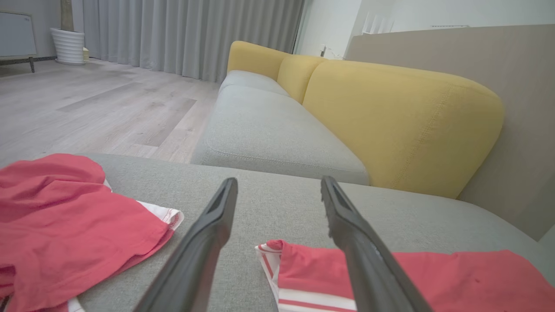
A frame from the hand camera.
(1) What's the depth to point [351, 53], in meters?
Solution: That's 1.643 meters.
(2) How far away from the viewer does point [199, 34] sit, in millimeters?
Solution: 3087 millimeters from the camera.
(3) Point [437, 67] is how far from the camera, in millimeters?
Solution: Looks like 911 millimeters.
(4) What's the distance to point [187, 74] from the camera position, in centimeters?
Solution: The camera is 330.8 centimeters from point [187, 74].
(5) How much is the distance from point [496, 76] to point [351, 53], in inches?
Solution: Estimated: 44.4 inches.
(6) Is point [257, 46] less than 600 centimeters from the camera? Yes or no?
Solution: yes
